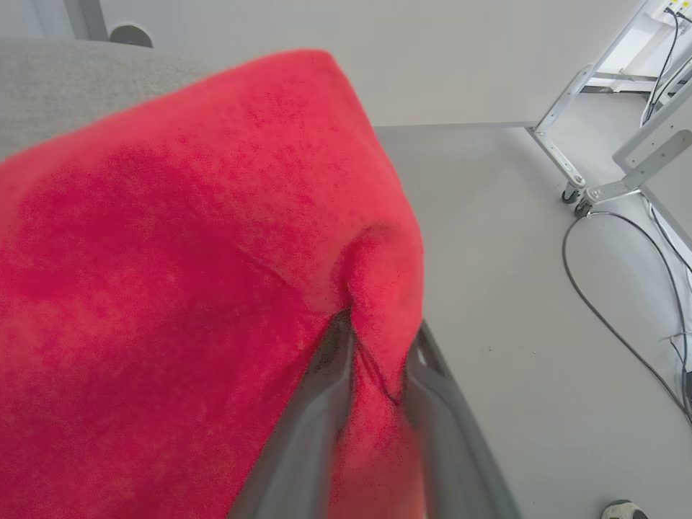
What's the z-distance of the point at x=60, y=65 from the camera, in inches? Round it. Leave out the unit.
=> 8
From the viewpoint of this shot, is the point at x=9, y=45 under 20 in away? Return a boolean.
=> True
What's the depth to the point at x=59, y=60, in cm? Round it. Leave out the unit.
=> 21
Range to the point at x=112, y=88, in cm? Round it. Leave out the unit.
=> 21
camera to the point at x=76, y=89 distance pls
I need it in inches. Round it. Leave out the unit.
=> 8
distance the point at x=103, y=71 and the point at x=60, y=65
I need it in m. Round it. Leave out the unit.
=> 0.02
